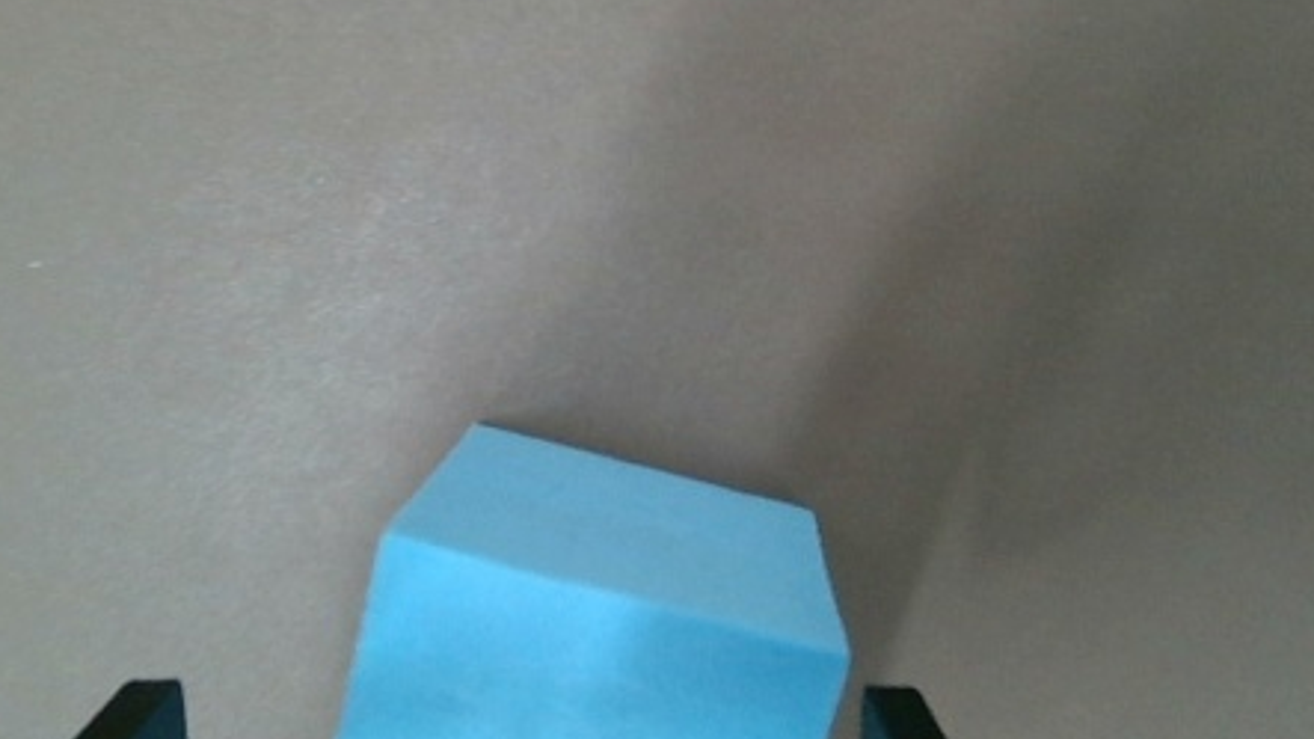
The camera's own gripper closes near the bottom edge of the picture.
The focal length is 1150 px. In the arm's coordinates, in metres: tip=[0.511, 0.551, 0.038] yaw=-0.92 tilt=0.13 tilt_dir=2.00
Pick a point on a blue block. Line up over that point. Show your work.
Blue block: pixel (597, 672)
Where the gripper would land: (534, 707)
Offset right in the picture ≈ 0.012 m
Offset up in the picture ≈ 0.015 m
Picture right, in the arm's axes = (cos(yaw), sin(yaw)) = (cos(-0.92), sin(-0.92)) = (0.606, -0.796)
Picture up, in the arm's axes = (-sin(yaw), cos(yaw)) = (0.796, 0.606)
Move = offset right × picture right + offset up × picture up = 0.012 × (0.606, -0.796) + 0.015 × (0.796, 0.606) = (0.019, 0.000) m
Target = tip + move = (0.511, 0.551) + (0.019, 0.000) = (0.530, 0.551) m
Length of the move = √(0.019² + 0.000²) = 0.019 m
Already lined up (within 0.02 m)? 0.019 < 0.02, so yes
